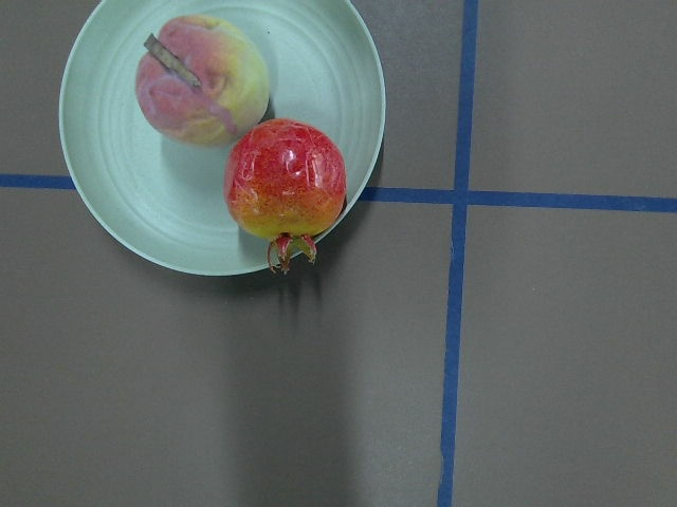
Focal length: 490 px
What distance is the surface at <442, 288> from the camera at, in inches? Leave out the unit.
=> 13.9
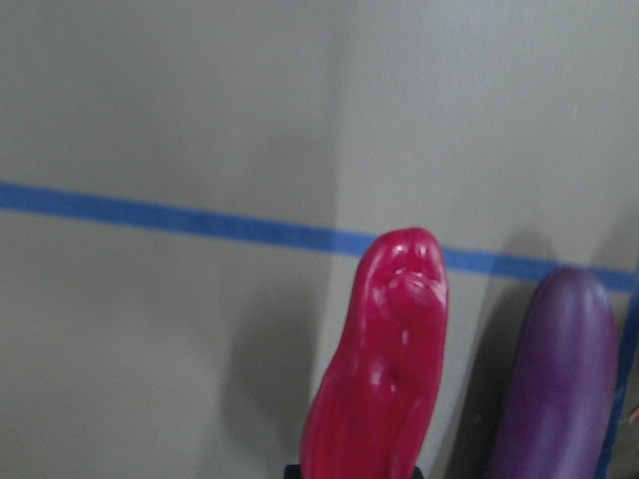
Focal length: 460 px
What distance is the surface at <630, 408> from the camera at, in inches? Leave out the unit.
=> 8.4
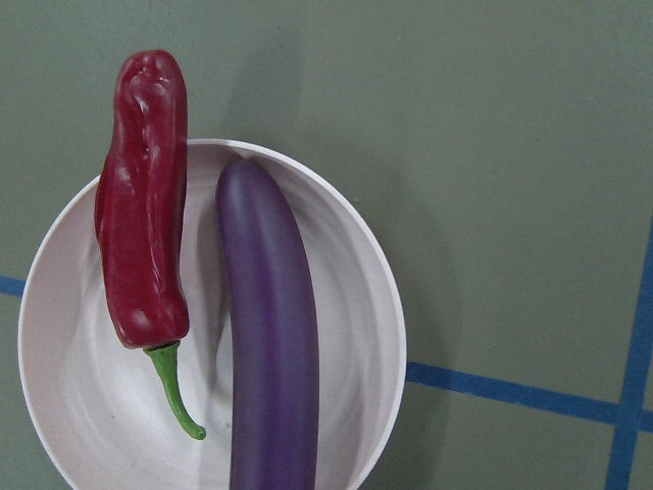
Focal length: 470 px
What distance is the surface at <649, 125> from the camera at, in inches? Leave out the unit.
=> 8.7
